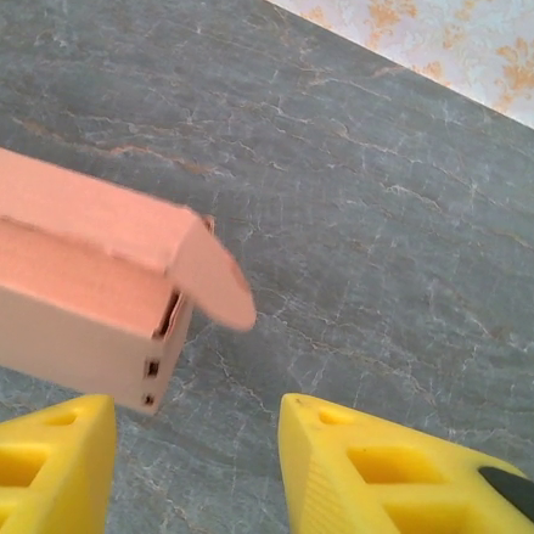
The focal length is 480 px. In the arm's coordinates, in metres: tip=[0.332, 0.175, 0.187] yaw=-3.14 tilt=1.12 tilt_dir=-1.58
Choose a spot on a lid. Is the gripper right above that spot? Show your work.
Lid: at (134, 226)
Going straight down, the gripper lands at: (185, 528)
Error right in the image ~ -0.018 m
Error up in the image ~ 0.053 m
Image right, in the arm's axes = (cos(yaw), sin(yaw)) = (cos(-3.14), sin(-3.14)) = (-1.000, -0.002)
Image up, in the arm's axes = (-sin(yaw), cos(yaw)) = (0.002, -1.000)
Move = error right * image right + error up * image up = -0.018 * (-1.000, -0.002) + 0.053 * (0.002, -1.000) = (0.018, -0.053) m
Target = tip + move = (0.332, 0.175) + (0.018, -0.053) = (0.350, 0.122) m
Distance to move = sqrt(0.018**2 + (-0.053)**2) = 0.056 m
Lined up (within 0.02 m)? 0.056 >= 0.02, so no
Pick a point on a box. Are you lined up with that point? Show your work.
Box: at (48, 271)
Going straight down, the gripper lands at: (185, 528)
Error right in the image ~ -0.042 m
Error up in the image ~ 0.044 m
Image right, in the arm's axes = (cos(yaw), sin(yaw)) = (cos(-3.14), sin(-3.14)) = (-1.000, -0.002)
Image up, in the arm's axes = (-sin(yaw), cos(yaw)) = (0.002, -1.000)
Move = error right * image right + error up * image up = -0.042 * (-1.000, -0.002) + 0.044 * (0.002, -1.000) = (0.042, -0.044) m
Target = tip + move = (0.332, 0.175) + (0.042, -0.044) = (0.374, 0.131) m
Distance to move = sqrt(0.042**2 + (-0.044)**2) = 0.061 m
Lined up (within 0.02 m)? 0.061 >= 0.02, so no
